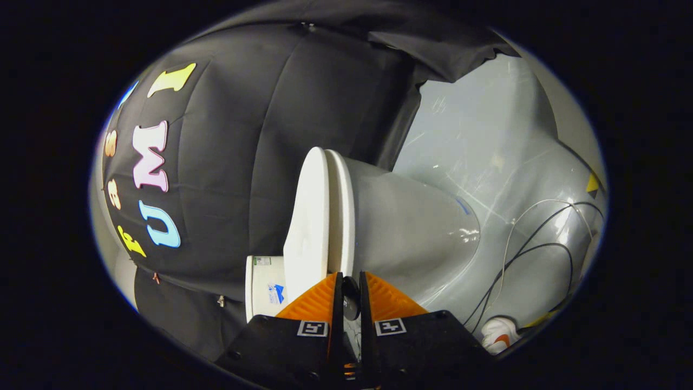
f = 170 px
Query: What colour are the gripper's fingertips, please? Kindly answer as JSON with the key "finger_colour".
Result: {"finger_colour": "orange"}
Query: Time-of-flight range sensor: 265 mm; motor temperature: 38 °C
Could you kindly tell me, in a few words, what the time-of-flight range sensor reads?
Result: 265 mm
Query: I'd like to know the distance between the black booth wall at x=232, y=162 and the spot at x=301, y=76. Tell me briefly.
Result: Around 396 millimetres.
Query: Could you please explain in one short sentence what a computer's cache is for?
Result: A cache keeps frequently used data close at hand so it can be accessed faster.
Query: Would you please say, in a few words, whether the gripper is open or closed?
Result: Slightly open
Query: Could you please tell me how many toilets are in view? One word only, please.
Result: One
